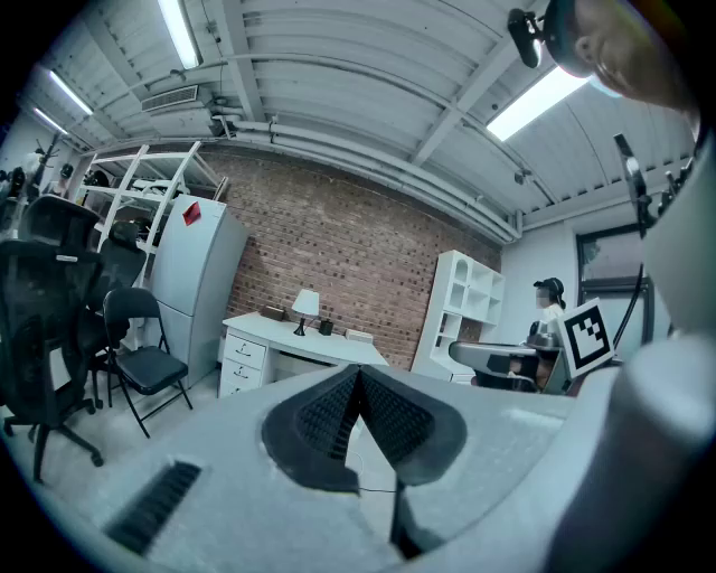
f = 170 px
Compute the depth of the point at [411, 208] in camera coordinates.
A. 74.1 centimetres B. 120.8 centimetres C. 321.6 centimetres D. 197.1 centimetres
D
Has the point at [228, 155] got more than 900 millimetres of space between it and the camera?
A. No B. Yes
B
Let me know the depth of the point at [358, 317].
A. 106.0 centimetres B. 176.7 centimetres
B
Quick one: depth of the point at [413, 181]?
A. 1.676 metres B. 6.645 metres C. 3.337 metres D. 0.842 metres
A
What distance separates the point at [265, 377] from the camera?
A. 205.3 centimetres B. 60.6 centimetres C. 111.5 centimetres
C
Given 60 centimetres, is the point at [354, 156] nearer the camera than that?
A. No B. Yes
A
